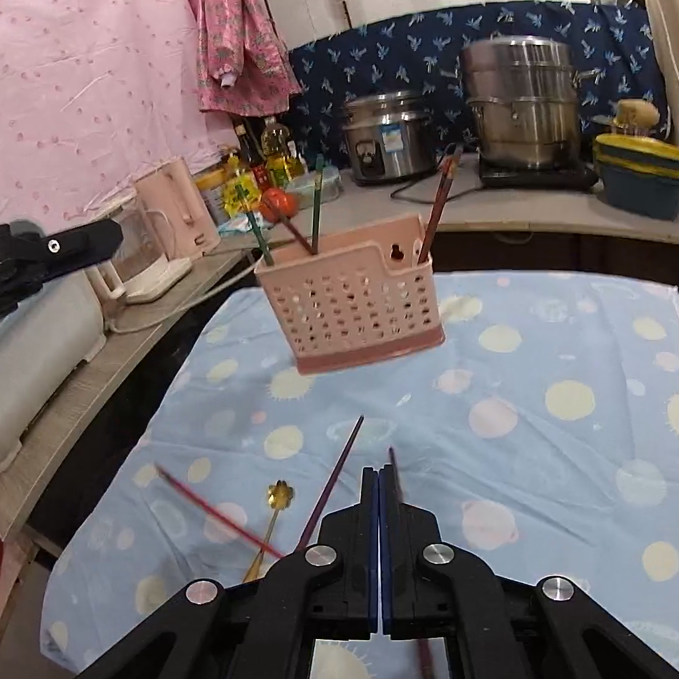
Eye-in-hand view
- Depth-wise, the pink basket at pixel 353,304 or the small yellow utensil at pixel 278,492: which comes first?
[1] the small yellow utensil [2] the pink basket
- [1]
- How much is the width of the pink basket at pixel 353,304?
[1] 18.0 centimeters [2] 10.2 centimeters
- [1]
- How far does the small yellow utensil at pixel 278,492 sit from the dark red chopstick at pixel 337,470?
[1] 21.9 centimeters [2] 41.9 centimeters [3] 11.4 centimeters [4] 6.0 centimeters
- [4]
